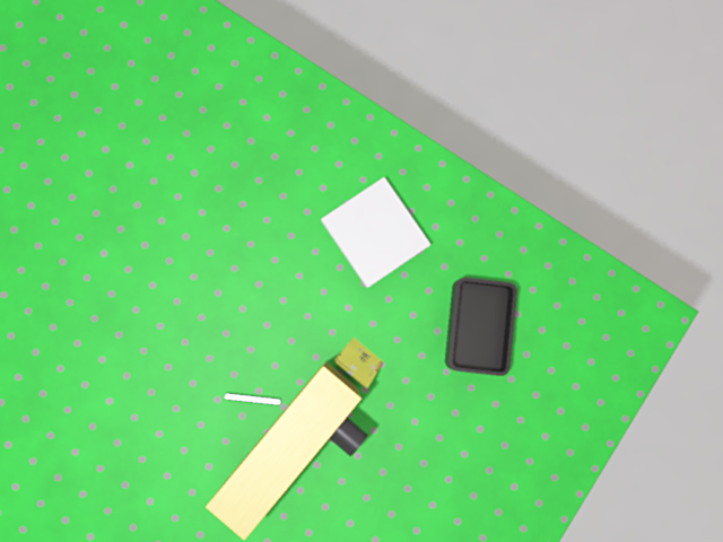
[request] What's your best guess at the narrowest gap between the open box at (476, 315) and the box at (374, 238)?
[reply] 5 cm
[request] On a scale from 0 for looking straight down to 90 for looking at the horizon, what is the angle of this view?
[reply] 5 degrees
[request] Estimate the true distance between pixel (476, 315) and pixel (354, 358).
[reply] 16 cm
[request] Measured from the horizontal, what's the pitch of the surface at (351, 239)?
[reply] 0 degrees
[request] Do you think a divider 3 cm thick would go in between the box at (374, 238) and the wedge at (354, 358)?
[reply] yes
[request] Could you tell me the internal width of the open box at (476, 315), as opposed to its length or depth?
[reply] 6 cm
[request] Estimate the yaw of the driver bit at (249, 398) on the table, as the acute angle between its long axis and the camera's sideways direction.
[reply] 6 degrees
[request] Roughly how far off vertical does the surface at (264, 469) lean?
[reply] 90 degrees
